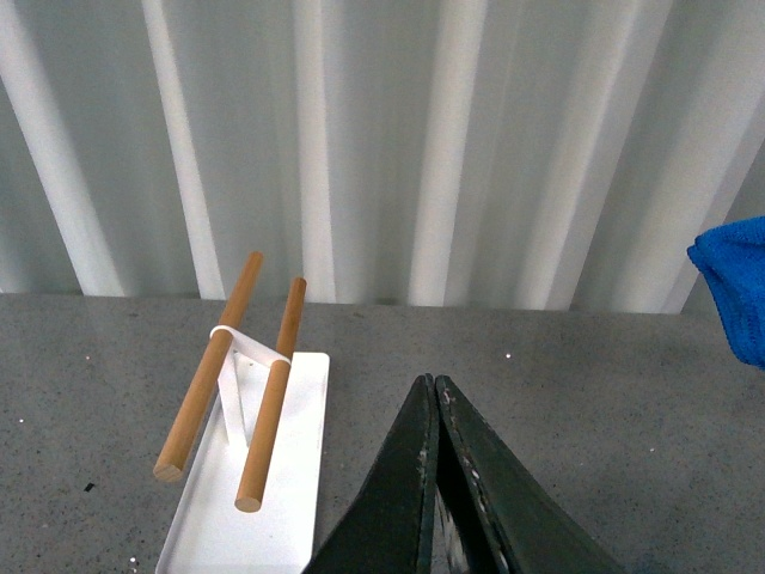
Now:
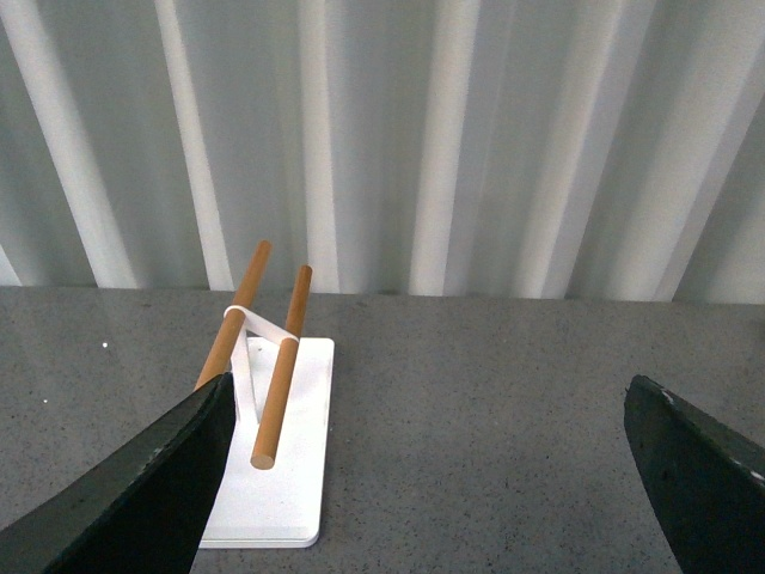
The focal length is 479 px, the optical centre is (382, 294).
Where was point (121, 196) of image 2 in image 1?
[107, 201]
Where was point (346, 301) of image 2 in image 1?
[342, 312]
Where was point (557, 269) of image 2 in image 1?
[563, 280]
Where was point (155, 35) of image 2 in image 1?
[142, 31]
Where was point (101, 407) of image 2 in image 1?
[80, 427]
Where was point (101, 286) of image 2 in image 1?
[86, 294]
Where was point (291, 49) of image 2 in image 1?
[285, 48]
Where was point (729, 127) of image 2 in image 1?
[746, 134]
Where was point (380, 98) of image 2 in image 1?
[380, 101]
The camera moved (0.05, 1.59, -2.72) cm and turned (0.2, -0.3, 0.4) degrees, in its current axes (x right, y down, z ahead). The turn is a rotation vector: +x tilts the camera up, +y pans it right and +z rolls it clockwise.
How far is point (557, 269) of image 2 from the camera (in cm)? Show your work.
Same point in image 1: (563, 280)
Lens distortion: small
Without the rotation = (563, 280) rotated by (-0.2, 0.3, -0.4) degrees = (566, 280)
Parallax in y = 280 - 269 = 11 px
Pixels from centre = 280 - 294 = -14 px
Depth = (focal length * move down - pixels from centre * move ahead) / parallax = (479 * 1.59 - (-14) * (-2.72)) / 11 = (761.61 - 38.08) / 11 = 723.53 / 11 = 65.8 cm
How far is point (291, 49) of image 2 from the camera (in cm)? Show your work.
Same point in image 1: (285, 48)
Lens distortion: small
Without the rotation = (285, 48) rotated by (-0.2, 0.3, -0.4) degrees = (286, 51)
Parallax in x = 286 - 291 = -5 px, too small to triangulate
Estimated depth ≈ 52.3 cm
